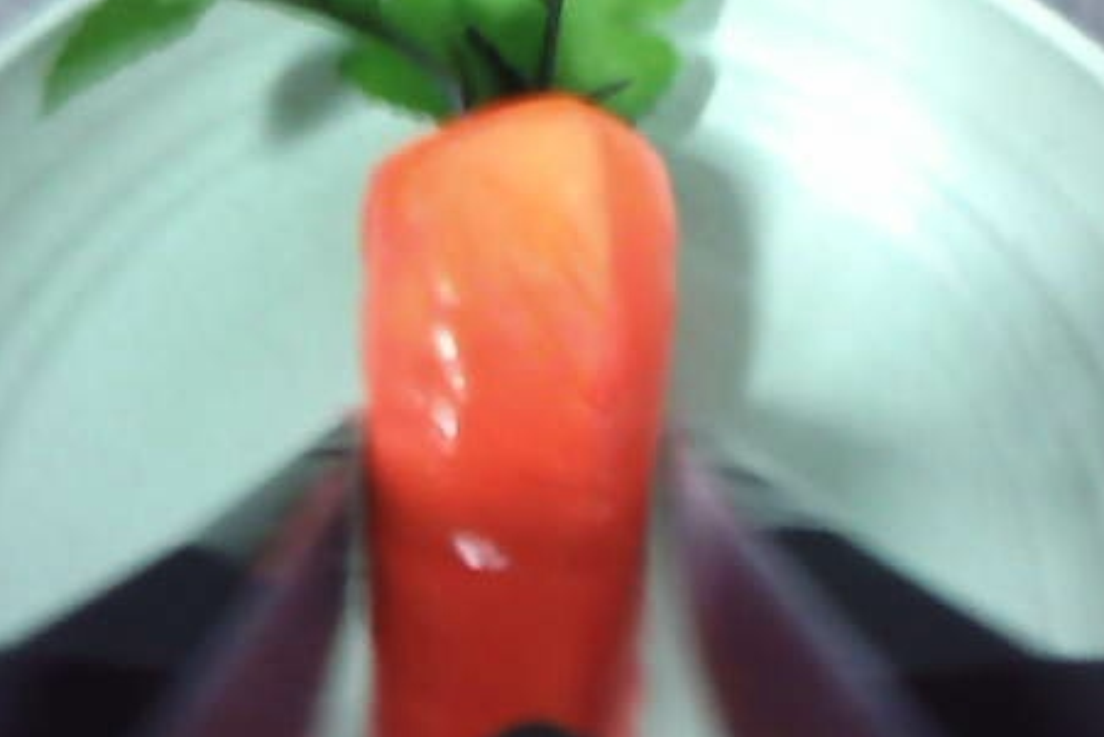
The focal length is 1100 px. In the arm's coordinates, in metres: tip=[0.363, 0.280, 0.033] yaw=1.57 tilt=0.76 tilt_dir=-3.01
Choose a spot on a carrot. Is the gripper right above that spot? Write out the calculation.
Carrot: pixel (512, 356)
Spot straight below the gripper: (517, 442)
Error right in the image ~ 0.002 m
Error up in the image ~ 0.005 m
Image right, in the arm's axes = (cos(yaw), sin(yaw)) = (cos(1.57), sin(1.57)) = (0.001, 1.000)
Image up, in the arm's axes = (-sin(yaw), cos(yaw)) = (-1.000, 0.001)
Move = error right * image right + error up * image up = 0.002 * (0.001, 1.000) + 0.005 * (-1.000, 0.001) = (-0.005, 0.002) m
New position = tip + move = (0.363, 0.280) + (-0.005, 0.002) = (0.358, 0.282) m
Distance to move = sqrt((-0.005)**2 + 0.002**2) = 0.005 m
Lined up (within 0.02 m)? 0.005 < 0.02, so yes
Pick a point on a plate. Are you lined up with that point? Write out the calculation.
Plate: pixel (941, 260)
Spot straight below the gripper: (517, 442)
Error right in the image ~ 0.056 m
Error up in the image ~ 0.027 m
Image right, in the arm's axes = (cos(yaw), sin(yaw)) = (cos(1.57), sin(1.57)) = (0.001, 1.000)
Image up, in the arm's axes = (-sin(yaw), cos(yaw)) = (-1.000, 0.001)
Move = error right * image right + error up * image up = 0.056 * (0.001, 1.000) + 0.027 * (-1.000, 0.001) = (-0.027, 0.056) m
New position = tip + move = (0.363, 0.280) + (-0.027, 0.056) = (0.336, 0.336) m
Distance to move = sqrt((-0.027)**2 + 0.056**2) = 0.062 m
Lined up (within 0.02 m)? 0.062 >= 0.02, so no
